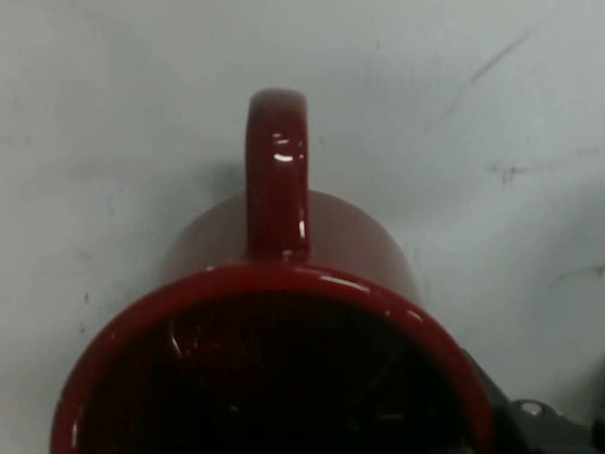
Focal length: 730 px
The spot at pixel x=234, y=88 has a depth from the camera of 25.4 centimeters.
Looking through the camera, the spot at pixel x=25, y=36 is about 25.2 centimeters away.
The distance from the camera to the spot at pixel x=354, y=99 is 25.2 centimeters.
